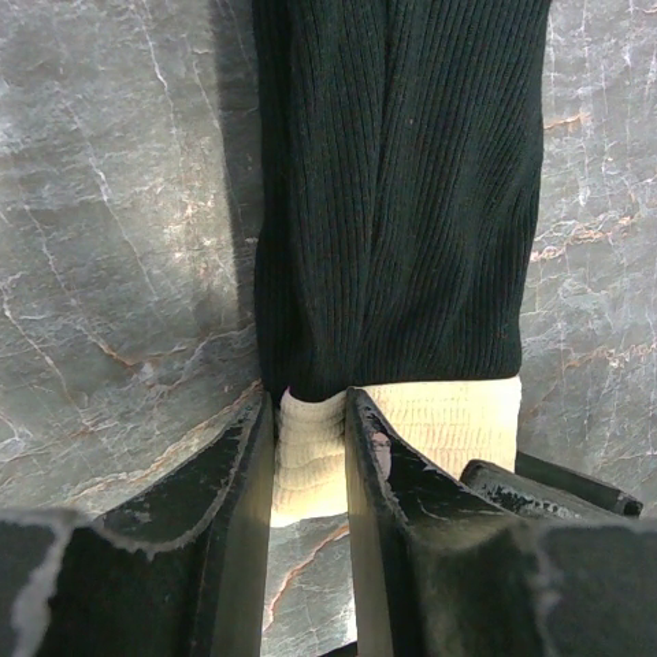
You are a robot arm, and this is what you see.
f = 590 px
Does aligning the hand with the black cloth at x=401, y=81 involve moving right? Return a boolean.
True
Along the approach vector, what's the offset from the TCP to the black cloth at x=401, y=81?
I'd say 45mm.
